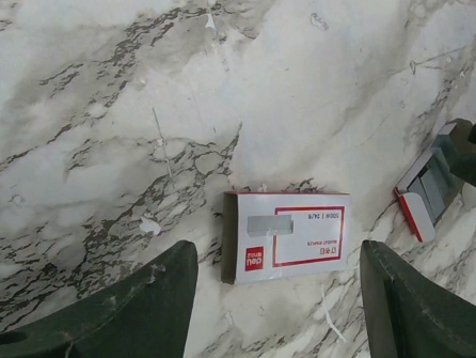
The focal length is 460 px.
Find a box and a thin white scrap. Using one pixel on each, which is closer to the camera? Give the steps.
Box: at (284, 239), depth ≈ 21.0 cm
Thin white scrap: at (331, 325), depth ≈ 25.0 cm
Compare the depths: 21.0 < 25.0
Closer to the camera: box
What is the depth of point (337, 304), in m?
0.251
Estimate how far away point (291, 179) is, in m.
0.224
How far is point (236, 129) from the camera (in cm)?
20.1
